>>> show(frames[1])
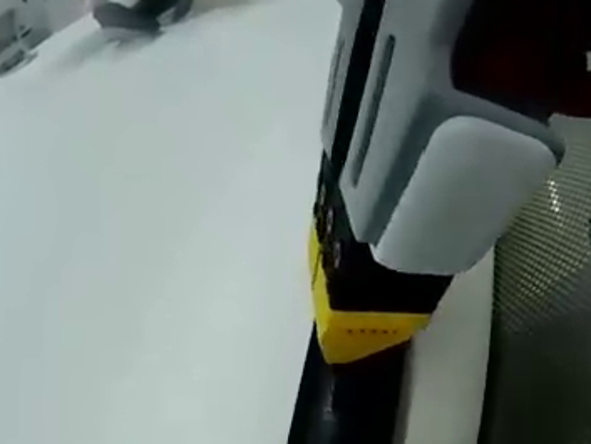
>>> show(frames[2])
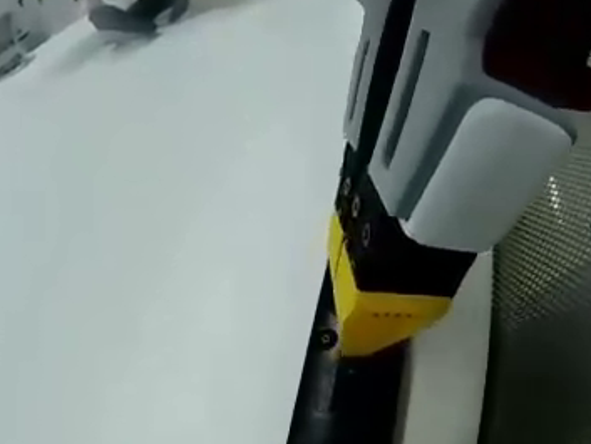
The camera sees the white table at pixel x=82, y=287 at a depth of 180 mm.
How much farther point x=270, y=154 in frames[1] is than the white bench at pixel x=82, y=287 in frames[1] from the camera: 52 mm.
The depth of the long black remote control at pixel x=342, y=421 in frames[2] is 114 mm.
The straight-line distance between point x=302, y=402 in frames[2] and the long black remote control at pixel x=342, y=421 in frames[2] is 17 mm.
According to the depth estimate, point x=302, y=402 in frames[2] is 122 mm from the camera.
